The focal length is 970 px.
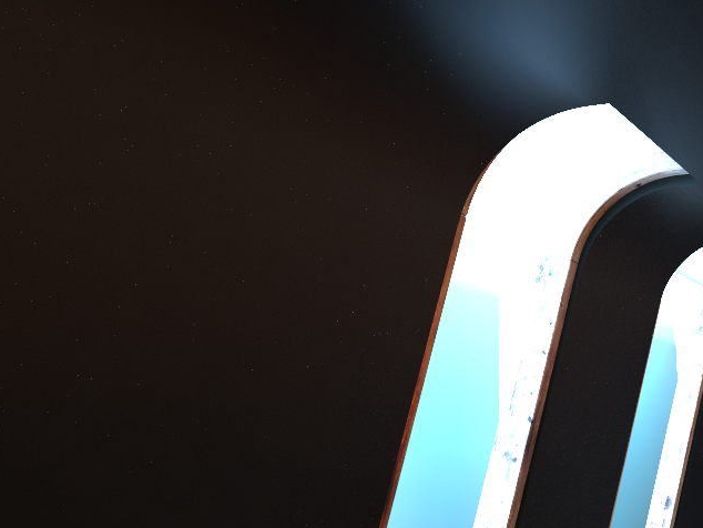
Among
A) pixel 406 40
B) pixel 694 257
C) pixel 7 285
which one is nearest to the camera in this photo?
pixel 7 285

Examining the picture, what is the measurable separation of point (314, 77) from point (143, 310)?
876 mm

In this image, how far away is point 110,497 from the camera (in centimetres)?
279

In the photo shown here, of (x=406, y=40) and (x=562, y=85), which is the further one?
(x=562, y=85)

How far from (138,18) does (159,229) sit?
0.59 m

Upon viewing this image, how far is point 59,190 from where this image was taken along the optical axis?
2.38 m

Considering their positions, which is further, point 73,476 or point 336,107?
point 336,107

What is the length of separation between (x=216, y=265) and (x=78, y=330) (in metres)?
0.50

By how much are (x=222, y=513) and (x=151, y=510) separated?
1.08 feet

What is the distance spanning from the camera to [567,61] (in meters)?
3.33

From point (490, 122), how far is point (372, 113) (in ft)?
2.23

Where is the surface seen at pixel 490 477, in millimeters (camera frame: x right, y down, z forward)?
(730, 1101, 5303)

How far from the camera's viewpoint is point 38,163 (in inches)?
91.0

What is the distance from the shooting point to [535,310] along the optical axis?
5.29 metres

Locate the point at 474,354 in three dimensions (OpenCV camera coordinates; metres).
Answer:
(0.85, 0.61, 6.88)

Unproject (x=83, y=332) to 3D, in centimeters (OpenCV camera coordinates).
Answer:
(-69, 17, 256)

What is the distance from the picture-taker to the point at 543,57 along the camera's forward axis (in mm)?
3303

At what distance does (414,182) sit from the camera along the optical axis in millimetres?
3692

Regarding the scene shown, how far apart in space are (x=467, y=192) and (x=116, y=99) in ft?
6.28

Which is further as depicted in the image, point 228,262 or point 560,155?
point 560,155

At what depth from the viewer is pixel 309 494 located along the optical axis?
142 inches

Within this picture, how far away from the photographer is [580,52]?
3.24 meters

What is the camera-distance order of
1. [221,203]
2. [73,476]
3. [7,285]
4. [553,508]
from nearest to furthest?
[7,285], [73,476], [221,203], [553,508]
